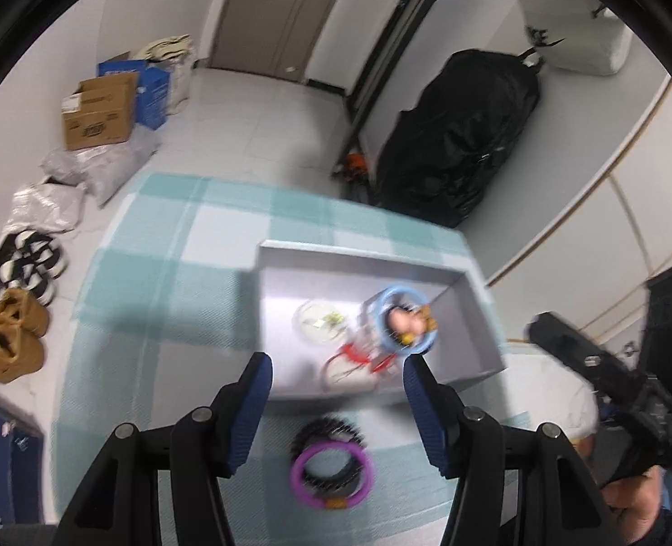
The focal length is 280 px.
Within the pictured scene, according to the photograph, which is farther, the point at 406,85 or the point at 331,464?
the point at 406,85

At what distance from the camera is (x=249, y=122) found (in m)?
1.241

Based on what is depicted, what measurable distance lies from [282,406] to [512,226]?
49.0cm

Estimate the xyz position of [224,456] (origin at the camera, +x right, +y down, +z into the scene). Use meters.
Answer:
(-0.030, 0.048, 0.058)

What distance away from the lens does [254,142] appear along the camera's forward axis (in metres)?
1.128

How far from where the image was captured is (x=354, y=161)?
1.128 meters

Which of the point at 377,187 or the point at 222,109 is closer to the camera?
the point at 377,187

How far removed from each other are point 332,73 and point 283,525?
8.349 feet

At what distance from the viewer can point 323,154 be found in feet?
4.140

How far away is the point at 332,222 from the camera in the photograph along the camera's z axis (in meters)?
0.302

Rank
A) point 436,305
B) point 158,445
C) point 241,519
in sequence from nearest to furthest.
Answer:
1. point 158,445
2. point 241,519
3. point 436,305

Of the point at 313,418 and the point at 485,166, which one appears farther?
the point at 485,166

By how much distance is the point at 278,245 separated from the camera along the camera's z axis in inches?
6.74

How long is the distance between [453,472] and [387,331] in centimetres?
17.2

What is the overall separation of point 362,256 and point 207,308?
0.391 feet

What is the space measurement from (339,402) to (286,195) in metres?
0.233

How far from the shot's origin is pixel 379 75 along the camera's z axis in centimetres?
79.1

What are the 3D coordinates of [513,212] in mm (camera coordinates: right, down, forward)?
(327, -117, 432)

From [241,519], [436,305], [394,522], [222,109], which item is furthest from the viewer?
[222,109]

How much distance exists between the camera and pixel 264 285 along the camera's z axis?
19.7cm

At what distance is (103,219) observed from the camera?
620 millimetres

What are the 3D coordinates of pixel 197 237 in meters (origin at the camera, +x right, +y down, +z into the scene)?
(-0.122, -0.033, 0.225)

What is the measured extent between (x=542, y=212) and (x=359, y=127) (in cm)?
83.0
